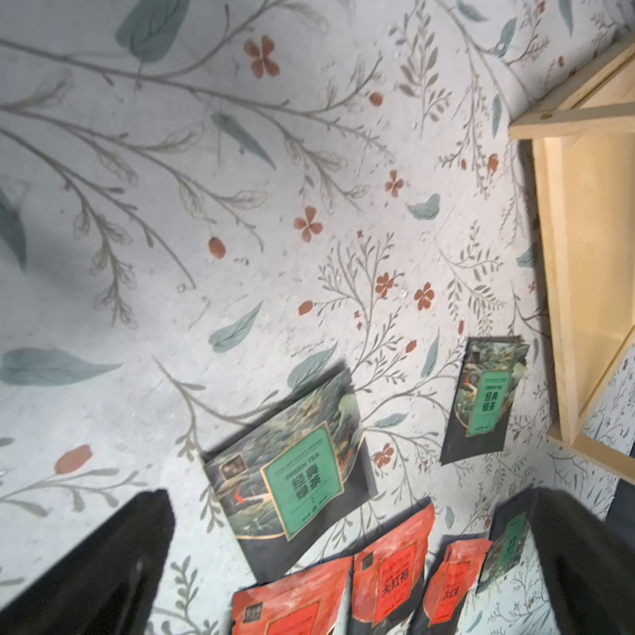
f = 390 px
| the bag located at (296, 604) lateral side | Left. |
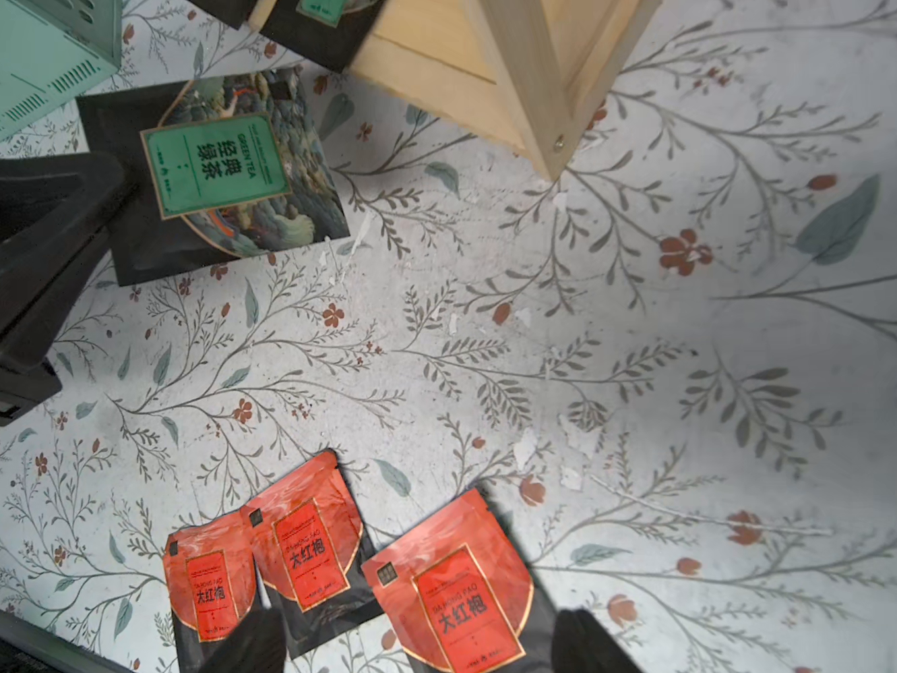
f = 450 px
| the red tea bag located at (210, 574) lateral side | Left. |
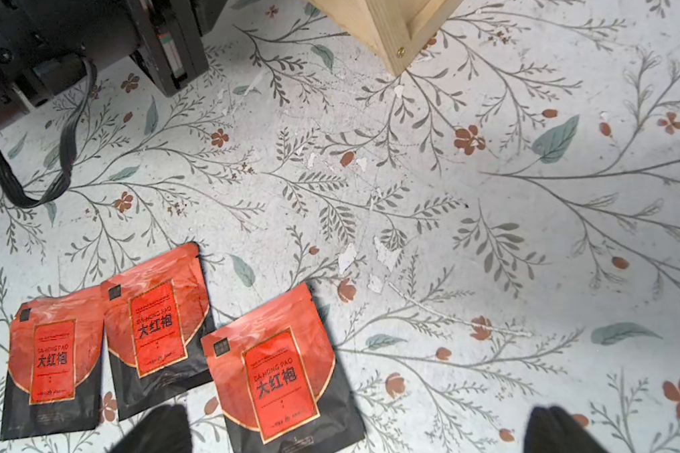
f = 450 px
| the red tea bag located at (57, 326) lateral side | Left. |
